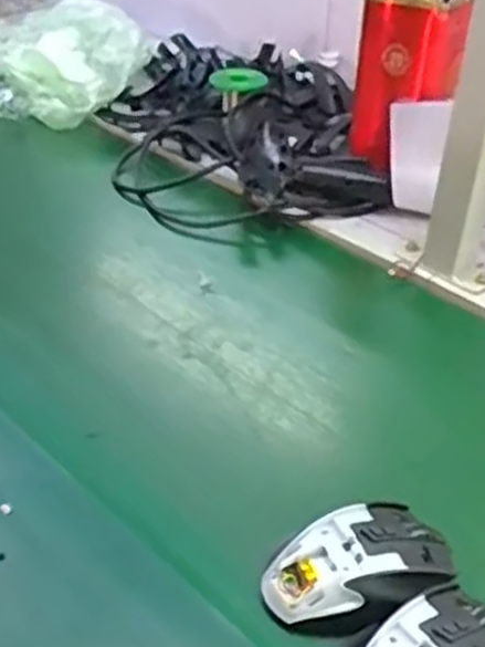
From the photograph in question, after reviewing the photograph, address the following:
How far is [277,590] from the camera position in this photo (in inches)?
18.37

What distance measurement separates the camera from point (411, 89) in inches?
34.71

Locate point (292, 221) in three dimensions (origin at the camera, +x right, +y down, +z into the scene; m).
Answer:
(0.051, -0.101, 0.875)

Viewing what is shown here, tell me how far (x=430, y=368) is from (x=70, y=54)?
606 mm

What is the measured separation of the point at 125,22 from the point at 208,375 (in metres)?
0.66

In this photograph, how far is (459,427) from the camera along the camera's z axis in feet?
2.69

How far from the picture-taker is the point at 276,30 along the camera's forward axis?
62.89 inches

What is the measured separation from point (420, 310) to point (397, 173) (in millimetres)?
153

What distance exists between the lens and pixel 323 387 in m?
0.66

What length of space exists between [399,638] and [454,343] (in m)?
0.43

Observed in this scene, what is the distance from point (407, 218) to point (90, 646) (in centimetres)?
62.4

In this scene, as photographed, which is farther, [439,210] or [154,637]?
[439,210]

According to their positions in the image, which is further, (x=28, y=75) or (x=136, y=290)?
(x=28, y=75)

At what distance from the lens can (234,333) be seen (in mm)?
715

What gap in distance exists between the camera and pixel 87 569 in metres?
0.47

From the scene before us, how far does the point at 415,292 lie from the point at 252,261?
17.6cm

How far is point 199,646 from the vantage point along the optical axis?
0.43m

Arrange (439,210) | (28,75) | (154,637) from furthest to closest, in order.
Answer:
(28,75)
(439,210)
(154,637)

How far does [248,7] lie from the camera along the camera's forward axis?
1.60 meters

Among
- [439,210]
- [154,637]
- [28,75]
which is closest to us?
[154,637]

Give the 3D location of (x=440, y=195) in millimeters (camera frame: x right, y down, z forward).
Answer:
(177, -112, 770)

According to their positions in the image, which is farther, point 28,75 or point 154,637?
point 28,75

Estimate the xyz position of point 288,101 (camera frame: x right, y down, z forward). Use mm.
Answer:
(58, -277, 1104)
